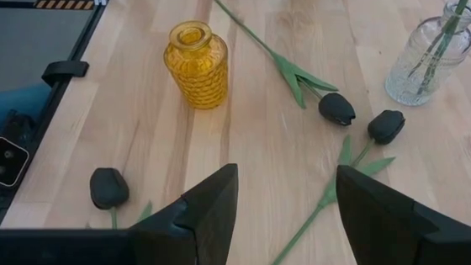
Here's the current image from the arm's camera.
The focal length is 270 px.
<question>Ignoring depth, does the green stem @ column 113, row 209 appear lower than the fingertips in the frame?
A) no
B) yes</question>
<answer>B</answer>
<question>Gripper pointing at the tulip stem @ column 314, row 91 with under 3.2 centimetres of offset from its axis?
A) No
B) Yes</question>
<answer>A</answer>
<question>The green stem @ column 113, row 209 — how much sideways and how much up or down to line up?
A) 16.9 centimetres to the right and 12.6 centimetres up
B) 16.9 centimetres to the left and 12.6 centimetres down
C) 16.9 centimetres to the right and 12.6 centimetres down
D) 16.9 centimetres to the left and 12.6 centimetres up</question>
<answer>B</answer>
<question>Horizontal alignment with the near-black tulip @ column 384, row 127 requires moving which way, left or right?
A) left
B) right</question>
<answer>B</answer>
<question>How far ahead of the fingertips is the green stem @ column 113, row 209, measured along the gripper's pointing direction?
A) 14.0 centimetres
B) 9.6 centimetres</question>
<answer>A</answer>
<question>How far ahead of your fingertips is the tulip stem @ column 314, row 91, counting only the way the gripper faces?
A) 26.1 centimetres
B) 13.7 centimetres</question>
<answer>A</answer>
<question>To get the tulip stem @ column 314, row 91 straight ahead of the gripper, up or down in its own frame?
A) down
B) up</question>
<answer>A</answer>
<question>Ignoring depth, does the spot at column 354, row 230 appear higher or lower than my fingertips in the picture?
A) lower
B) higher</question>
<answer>A</answer>
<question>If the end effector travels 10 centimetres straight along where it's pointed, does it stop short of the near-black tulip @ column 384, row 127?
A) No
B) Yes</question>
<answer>B</answer>
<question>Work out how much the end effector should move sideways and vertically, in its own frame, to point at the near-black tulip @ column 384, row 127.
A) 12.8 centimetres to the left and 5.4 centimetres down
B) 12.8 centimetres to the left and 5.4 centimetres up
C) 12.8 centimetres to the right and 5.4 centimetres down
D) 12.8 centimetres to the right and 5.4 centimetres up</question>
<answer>C</answer>
